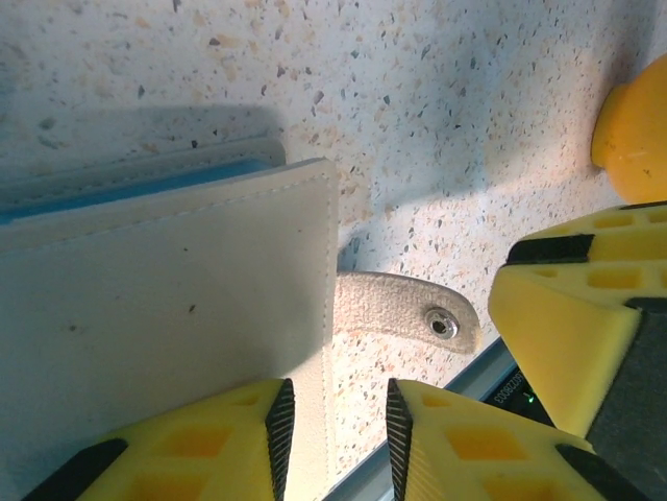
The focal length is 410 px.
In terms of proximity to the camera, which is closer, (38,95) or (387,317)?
(38,95)

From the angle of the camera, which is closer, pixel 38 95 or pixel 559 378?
pixel 38 95

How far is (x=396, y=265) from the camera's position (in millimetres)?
146

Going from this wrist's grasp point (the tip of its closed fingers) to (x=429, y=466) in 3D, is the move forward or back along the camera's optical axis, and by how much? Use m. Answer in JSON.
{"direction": "back", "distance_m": 0.036}

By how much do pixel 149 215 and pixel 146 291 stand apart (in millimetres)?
13

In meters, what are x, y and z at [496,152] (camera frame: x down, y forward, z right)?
(-0.041, 0.173, 0.070)

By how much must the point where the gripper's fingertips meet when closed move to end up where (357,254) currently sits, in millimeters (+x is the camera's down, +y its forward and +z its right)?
(-33, 36, 7)

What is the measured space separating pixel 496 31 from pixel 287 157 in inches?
3.97

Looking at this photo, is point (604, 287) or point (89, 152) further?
point (604, 287)

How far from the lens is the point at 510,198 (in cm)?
19.6

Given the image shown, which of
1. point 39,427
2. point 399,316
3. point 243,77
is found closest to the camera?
point 39,427

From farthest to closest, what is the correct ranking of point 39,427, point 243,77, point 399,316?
point 399,316, point 243,77, point 39,427

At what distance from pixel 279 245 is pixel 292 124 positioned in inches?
1.29

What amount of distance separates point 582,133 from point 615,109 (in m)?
0.03

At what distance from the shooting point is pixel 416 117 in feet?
0.42

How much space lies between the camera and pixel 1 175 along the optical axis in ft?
0.20

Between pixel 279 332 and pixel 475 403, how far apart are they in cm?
4.2

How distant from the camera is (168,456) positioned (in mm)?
60

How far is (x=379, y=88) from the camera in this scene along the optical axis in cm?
11.3

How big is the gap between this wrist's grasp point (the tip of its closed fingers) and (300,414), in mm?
16

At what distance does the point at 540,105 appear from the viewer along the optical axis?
18.9 centimetres

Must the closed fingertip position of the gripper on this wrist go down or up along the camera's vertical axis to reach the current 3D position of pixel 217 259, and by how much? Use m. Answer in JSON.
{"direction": "up", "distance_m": 0.033}

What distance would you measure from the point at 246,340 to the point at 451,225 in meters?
0.11

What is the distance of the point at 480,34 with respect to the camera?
0.455 ft

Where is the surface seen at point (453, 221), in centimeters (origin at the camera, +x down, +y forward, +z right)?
(-1.1, 16.5, 4.9)

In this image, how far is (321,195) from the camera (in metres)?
0.09

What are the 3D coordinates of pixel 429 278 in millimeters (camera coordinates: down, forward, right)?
(11, 165, 39)
